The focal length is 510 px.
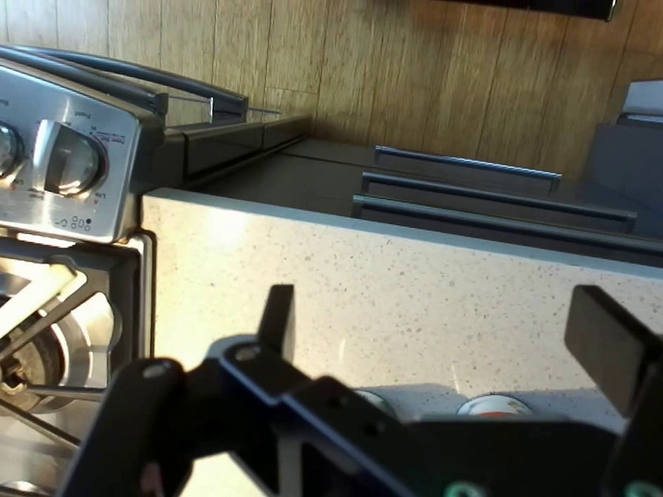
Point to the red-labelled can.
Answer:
(377,398)

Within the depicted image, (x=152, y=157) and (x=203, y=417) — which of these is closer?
(x=203, y=417)

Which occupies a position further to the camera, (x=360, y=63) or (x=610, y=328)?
(x=360, y=63)

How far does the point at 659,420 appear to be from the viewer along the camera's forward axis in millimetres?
87

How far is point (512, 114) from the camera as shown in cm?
118.9

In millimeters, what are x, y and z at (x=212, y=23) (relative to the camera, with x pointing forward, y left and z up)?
(1207, 283, 534)

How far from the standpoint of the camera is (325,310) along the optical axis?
0.429 m

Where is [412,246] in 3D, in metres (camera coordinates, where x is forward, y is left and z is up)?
(0.404, -0.065, 0.001)

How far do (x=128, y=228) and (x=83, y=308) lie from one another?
0.114 m

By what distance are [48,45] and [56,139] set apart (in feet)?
3.622

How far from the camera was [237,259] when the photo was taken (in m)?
0.425

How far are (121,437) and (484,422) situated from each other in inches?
2.59

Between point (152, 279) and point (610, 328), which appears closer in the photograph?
point (610, 328)

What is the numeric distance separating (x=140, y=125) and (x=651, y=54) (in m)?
1.154

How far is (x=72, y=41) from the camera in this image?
126.7cm

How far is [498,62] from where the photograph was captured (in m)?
1.156

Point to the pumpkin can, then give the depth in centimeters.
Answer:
[494, 405], 41.4 centimeters

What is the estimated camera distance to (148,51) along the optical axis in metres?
1.249

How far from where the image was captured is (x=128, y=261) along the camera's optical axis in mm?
412
